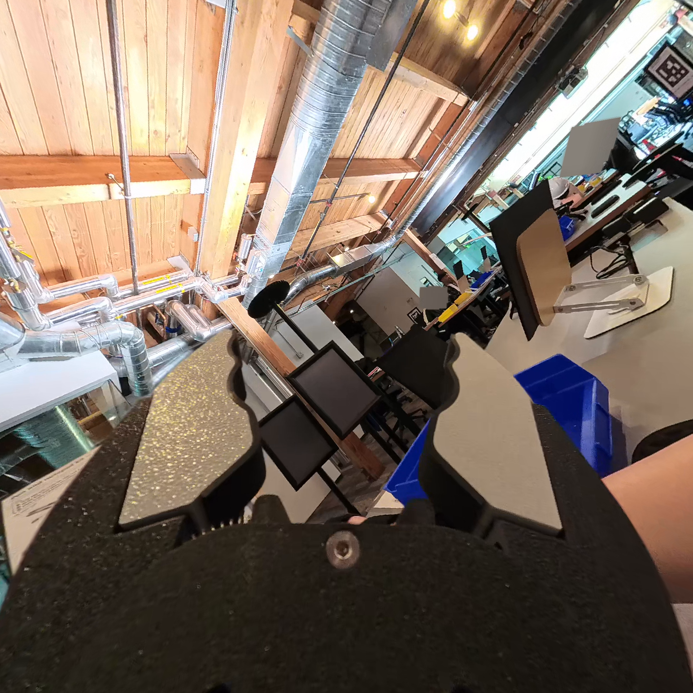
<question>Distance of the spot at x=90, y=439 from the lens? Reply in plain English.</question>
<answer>Roughly 4.27 metres from the viewpoint.</answer>
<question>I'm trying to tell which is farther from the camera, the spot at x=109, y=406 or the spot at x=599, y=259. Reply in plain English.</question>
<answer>That's the spot at x=109, y=406.</answer>
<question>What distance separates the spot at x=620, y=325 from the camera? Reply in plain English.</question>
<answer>About 0.65 metres.</answer>
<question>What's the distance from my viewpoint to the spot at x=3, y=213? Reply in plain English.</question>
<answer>Roughly 1.66 metres.</answer>
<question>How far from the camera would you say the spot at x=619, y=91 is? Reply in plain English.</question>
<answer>The camera is 4.63 metres from the spot at x=619, y=91.</answer>
